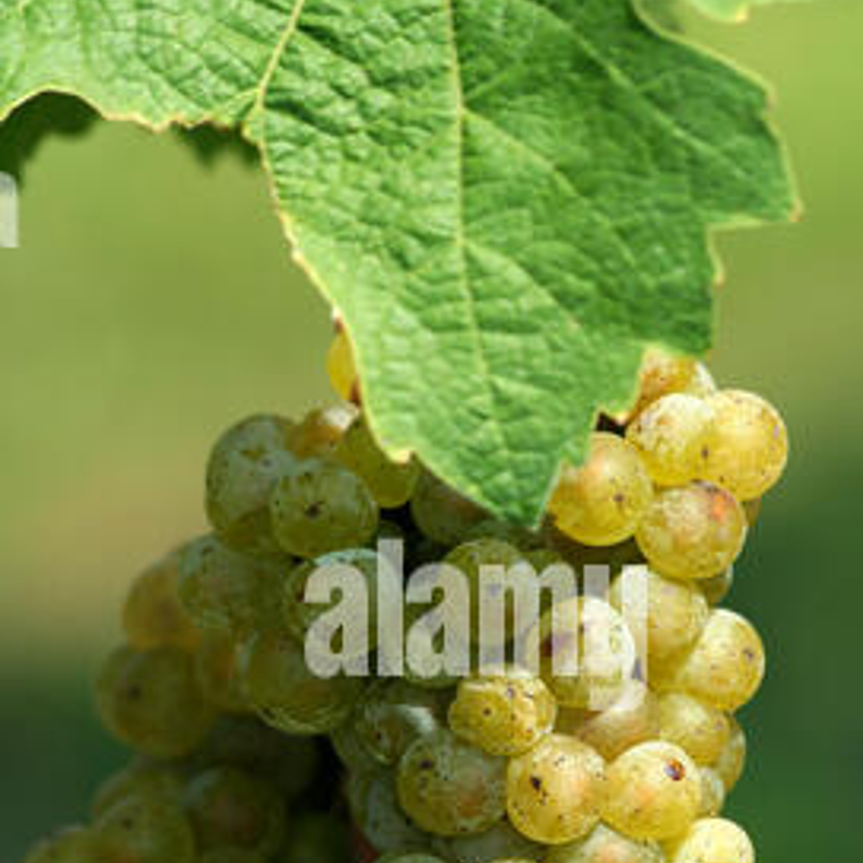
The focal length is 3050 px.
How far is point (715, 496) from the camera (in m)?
0.333
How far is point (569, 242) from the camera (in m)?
0.311
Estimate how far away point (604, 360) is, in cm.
31.0
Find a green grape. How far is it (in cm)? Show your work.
Pixel: (249, 480)
Opposite edges: (233, 547), (261, 417)
Apparent span = sqrt((261 - 233)^2 + (547 - 417)^2) = 133 px
Real span: about 1.5 cm
Distance = focal length * real span / apparent span = 3050 * 1.5 / 133 = 34.4 cm
